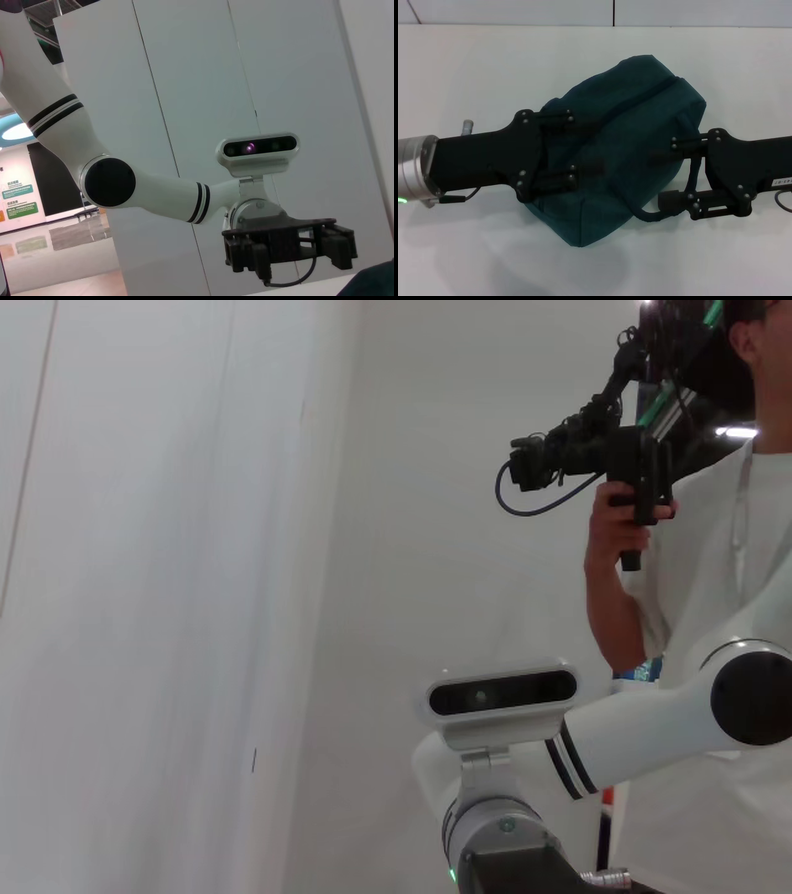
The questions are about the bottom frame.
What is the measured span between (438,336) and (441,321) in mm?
38

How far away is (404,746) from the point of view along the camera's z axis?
177.3 cm

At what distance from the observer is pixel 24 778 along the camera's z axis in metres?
0.680

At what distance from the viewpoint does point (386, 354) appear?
1870 millimetres

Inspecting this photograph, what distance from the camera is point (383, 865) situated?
174.8cm

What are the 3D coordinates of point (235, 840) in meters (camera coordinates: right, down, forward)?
(-0.265, 0.414, 1.307)

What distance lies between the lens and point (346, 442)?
184.8cm

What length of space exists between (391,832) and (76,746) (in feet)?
3.661

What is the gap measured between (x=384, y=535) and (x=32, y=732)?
121.4 cm

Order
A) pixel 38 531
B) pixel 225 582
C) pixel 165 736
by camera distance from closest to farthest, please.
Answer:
pixel 38 531 → pixel 165 736 → pixel 225 582

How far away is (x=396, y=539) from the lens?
1.824m

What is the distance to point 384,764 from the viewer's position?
5.807 feet

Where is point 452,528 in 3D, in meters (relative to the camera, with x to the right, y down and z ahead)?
(0.155, -0.175, 1.823)

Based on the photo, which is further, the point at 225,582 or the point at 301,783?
the point at 301,783

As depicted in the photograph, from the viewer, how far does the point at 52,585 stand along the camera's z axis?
26.83 inches

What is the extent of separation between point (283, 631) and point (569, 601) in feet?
2.355

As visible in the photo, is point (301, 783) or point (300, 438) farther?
point (301, 783)

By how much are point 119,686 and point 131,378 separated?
0.327 metres

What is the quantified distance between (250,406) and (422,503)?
0.763 m

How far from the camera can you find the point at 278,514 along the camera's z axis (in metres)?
1.334

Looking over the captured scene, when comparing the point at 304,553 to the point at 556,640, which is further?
the point at 556,640

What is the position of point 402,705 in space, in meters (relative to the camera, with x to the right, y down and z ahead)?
(0.034, 0.252, 1.783)

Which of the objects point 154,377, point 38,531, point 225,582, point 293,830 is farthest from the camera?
point 293,830
